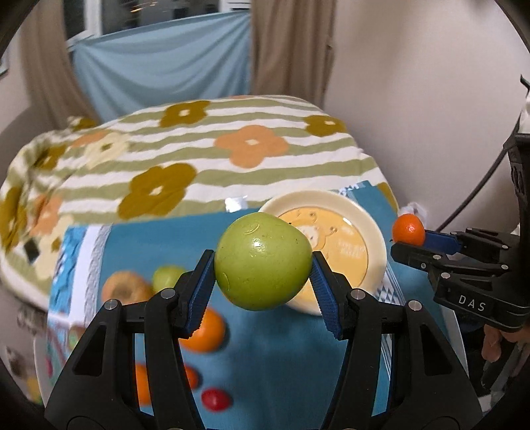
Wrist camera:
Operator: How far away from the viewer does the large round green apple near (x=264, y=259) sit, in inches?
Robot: 3.6 in
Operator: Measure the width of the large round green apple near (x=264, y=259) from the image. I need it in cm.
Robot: 4.9 cm
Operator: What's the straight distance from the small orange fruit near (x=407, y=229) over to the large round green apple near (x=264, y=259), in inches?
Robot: 5.3 in
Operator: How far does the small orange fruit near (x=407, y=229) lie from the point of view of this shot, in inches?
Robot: 5.6 in
